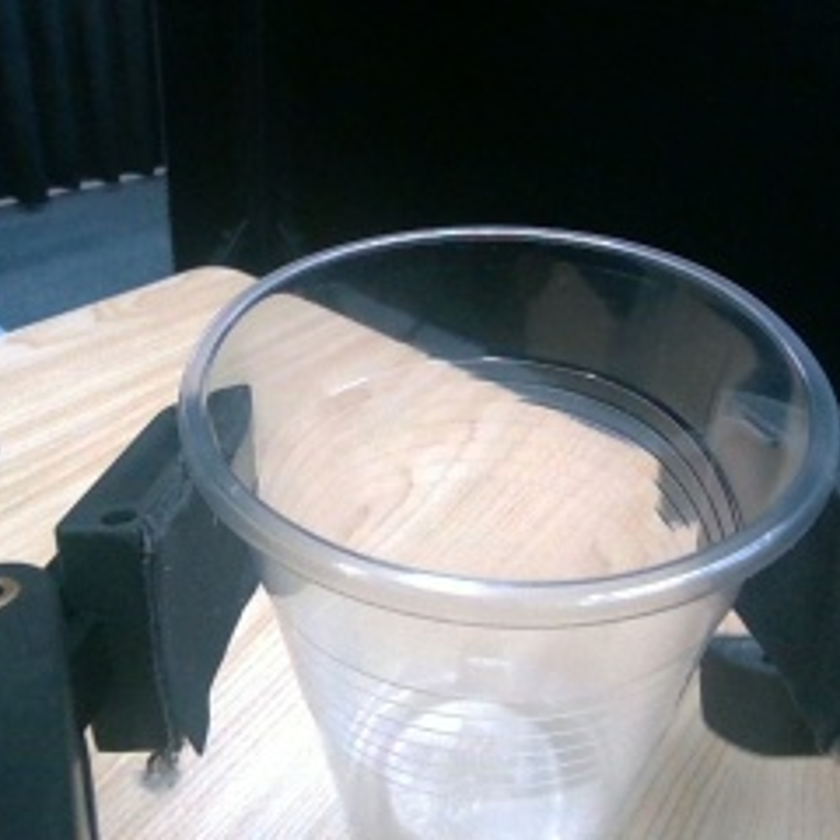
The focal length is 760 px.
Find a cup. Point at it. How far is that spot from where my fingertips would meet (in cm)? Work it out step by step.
Where the fingertips would meet: pixel (477, 471), depth ≈ 11.4 cm
Cup: pixel (519, 481), depth ≈ 13.1 cm
Forward = object depth - fingertip depth = 13.1 - 11.4 = 1.7 cm
Right of the fingertips ≈ 0.9 cm
Down from the fingertips ≈ 0.3 cm
Distance = √(forward² + right² + down²) = √(1.7² + 0.9² + 0.3²) = 1.9 cm
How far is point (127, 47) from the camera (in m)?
2.31
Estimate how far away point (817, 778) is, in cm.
26.2
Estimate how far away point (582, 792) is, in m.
0.09
